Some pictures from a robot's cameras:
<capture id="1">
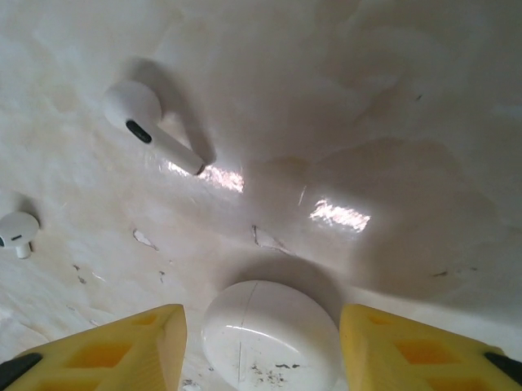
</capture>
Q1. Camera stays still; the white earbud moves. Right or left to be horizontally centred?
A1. right

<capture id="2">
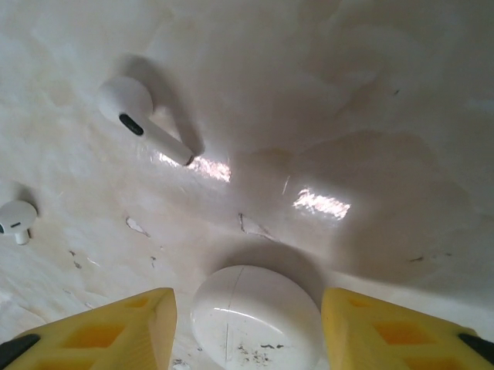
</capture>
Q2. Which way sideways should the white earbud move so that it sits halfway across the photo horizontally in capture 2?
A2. right

